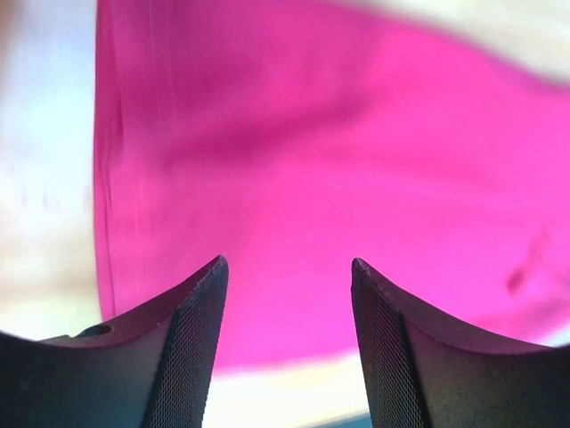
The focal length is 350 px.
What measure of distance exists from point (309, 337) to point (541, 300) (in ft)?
1.080

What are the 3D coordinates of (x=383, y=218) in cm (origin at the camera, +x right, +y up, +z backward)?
(7.0, -0.1, -26.6)

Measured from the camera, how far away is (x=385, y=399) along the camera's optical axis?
0.307 feet

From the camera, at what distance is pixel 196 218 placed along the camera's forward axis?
8.43 inches

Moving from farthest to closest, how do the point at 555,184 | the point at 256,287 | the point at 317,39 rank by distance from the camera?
the point at 555,184 → the point at 256,287 → the point at 317,39

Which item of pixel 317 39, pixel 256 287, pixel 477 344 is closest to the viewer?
pixel 477 344

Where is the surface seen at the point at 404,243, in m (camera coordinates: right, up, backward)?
(0.096, -0.023, -0.295)

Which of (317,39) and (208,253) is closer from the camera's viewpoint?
(317,39)

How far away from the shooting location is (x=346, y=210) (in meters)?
0.249

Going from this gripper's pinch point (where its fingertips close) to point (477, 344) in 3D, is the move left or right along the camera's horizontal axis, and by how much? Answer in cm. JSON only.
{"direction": "right", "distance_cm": 3.3}

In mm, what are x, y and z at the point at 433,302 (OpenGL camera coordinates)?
(153, -93, -372)

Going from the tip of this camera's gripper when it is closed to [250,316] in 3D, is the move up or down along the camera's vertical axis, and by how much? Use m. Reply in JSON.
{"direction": "down", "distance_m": 0.063}

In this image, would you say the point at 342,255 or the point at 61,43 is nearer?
the point at 61,43

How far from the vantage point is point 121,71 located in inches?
6.06

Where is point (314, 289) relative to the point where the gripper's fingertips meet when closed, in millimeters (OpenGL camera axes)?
(21, -41, -145)

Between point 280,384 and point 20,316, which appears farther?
point 280,384

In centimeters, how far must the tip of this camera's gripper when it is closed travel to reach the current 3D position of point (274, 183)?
7.9

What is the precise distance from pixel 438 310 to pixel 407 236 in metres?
0.210

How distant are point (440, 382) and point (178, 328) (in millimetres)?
58

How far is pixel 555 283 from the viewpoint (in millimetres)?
432

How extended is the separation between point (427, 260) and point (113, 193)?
26.4 cm

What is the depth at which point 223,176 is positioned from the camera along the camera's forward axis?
202 millimetres

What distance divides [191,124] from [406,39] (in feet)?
0.406

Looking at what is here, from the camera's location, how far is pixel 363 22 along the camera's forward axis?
0.174 meters

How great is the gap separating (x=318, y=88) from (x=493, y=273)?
0.308 meters

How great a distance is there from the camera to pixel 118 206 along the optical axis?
0.633ft

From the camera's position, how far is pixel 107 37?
14.5 cm
